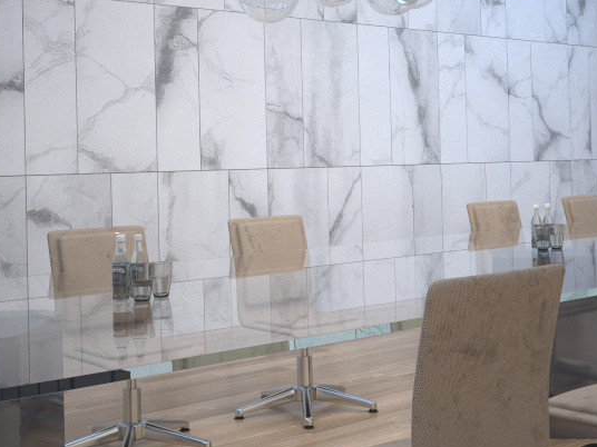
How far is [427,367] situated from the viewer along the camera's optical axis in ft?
7.58

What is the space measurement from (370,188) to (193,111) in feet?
6.24

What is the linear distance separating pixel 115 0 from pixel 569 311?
4.23m

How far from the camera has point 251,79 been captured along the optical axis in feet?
25.8

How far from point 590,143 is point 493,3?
6.85 ft

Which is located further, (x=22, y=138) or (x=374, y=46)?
(x=374, y=46)

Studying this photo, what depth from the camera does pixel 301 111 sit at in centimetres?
819

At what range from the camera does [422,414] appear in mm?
2331

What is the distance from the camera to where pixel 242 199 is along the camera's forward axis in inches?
309

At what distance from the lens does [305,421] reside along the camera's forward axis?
4.85 m

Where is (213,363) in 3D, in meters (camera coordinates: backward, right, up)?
(-2.33, -0.19, -0.32)

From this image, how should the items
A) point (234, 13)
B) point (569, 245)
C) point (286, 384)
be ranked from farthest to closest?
point (234, 13)
point (286, 384)
point (569, 245)

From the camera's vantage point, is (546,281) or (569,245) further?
(569,245)

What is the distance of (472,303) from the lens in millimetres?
2330

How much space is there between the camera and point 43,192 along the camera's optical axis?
6864 millimetres

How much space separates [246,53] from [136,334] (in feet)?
17.9

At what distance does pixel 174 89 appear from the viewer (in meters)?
7.45

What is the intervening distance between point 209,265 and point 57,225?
2798mm

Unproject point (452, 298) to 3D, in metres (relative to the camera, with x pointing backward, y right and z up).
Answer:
(-2.29, 0.36, -0.17)

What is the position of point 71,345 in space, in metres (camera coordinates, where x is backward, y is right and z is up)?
(-2.52, -0.56, -0.30)

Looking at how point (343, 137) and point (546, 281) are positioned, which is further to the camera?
point (343, 137)

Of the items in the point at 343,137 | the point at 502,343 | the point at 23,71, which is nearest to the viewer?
the point at 502,343

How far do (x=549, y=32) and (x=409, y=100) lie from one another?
2.22 meters
